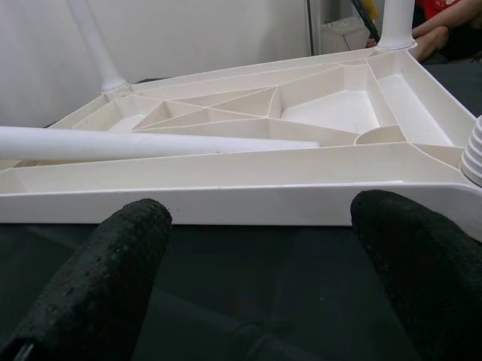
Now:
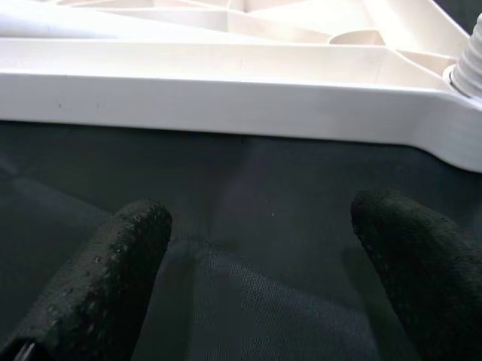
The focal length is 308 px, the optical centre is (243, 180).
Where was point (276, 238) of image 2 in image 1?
[328, 319]
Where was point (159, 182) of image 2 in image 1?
[222, 269]
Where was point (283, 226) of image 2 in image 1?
[333, 307]
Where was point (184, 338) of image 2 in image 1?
out of view
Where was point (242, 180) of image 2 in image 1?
[293, 265]
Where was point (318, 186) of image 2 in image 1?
[362, 267]
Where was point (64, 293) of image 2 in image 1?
on the gripper
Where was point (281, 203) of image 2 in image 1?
[329, 285]
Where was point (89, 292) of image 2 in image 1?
on the gripper
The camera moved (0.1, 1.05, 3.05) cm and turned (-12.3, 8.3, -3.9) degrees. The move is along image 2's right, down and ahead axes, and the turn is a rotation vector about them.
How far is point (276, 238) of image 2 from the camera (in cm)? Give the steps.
Same point in image 1: (328, 319)
Lens distortion: small
With the camera's turn undone = (328, 319) rotated by (12.3, -8.3, 3.9) degrees = (271, 246)
Parallax in y = 246 - 238 = 8 px, too small to triangulate
Depth by eye ≈ 12.6 cm
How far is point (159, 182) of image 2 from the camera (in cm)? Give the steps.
Same point in image 1: (222, 269)
Lens distortion: small
With the camera's turn undone = (222, 269) rotated by (12.3, -8.3, 3.9) degrees = (174, 199)
Parallax in y = 199 - 182 = 17 px
Pixels from centre = 199 - 180 = 19 px
Depth = (focal length * move down - pixels from centre * move ahead) / parallax = (308 * 1.05 - 19 * 3.05) / 17 = (323.4 - 57.95) / 17 = 265.45 / 17 = 15.6 cm
